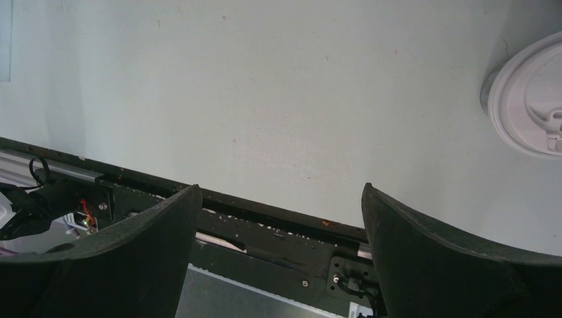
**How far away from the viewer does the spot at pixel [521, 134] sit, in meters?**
~0.206 meters.

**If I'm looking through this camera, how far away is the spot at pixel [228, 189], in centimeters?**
~43.8 centimeters.

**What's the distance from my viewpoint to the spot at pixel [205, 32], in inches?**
~14.9 inches.

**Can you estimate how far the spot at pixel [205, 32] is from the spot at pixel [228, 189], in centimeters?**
~22.4 centimeters.

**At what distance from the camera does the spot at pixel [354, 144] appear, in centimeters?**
~35.4 centimeters.

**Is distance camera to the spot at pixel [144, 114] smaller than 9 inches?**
No.

